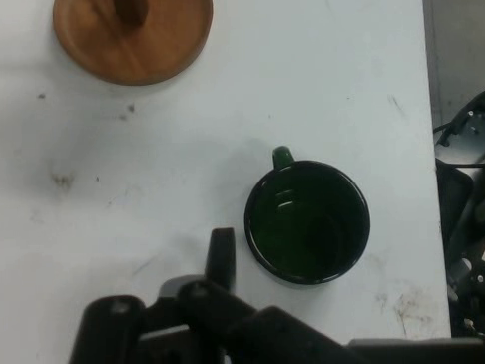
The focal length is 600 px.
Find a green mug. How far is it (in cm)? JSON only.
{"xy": [307, 222], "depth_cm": 50.9}
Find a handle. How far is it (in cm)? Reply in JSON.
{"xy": [282, 158], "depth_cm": 46.7}
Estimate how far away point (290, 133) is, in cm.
54.6
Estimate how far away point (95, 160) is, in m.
0.529
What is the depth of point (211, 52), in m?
0.574
